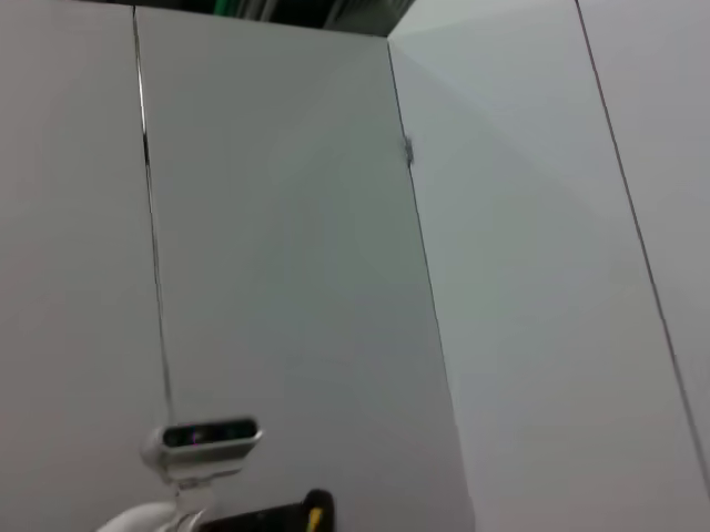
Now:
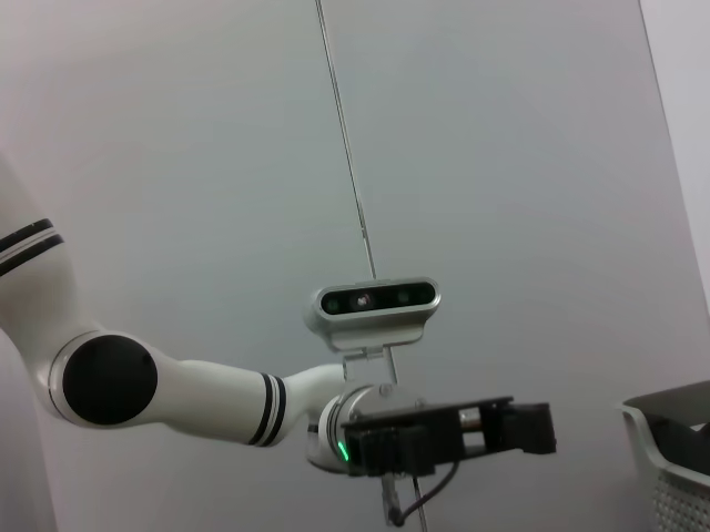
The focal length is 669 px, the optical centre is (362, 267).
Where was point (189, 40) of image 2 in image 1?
[20, 250]
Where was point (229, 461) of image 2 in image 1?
out of view
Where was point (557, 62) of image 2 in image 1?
[360, 304]
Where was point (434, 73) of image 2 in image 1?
[255, 303]
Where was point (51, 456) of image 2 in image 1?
out of view
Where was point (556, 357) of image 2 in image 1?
out of view
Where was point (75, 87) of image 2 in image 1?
out of view
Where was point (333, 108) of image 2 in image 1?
[156, 326]
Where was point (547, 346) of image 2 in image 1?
out of view
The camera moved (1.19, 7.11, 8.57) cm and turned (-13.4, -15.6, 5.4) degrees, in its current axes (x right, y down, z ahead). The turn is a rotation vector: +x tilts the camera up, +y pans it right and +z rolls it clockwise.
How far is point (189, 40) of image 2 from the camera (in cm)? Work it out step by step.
In image 1: (20, 250)
Lens distortion: small
With the camera's turn undone = (20, 250) rotated by (13.4, 15.6, -5.4) degrees = (213, 120)
Shift in y = 120 - 40 = 80 px
Pixels from centre = 120 - 267 = -147 px
Depth = (focal length * move down - pixels from centre * move ahead) / shift = (669 * 7.11 - (-147) * 8.57) / 80 = (4756.59 - (-1259.79)) / 80 = 6016.38 / 80 = 75.2 cm
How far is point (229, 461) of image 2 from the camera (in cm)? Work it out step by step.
In image 1: out of view, so can't triangulate
Estimated depth: about 74.2 cm
